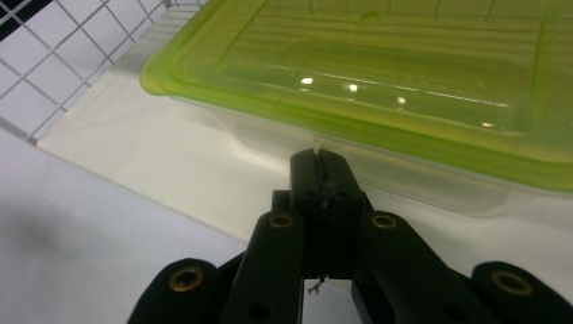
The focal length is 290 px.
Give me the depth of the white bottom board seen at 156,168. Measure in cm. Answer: 15.6 centimetres
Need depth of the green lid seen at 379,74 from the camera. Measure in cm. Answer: 16.8 centimetres
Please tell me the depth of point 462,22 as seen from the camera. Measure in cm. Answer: 16.2 centimetres
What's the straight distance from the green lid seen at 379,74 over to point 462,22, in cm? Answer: 5.4 centimetres
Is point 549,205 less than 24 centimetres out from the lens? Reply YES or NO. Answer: YES
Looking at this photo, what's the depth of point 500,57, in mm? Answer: 146 millimetres
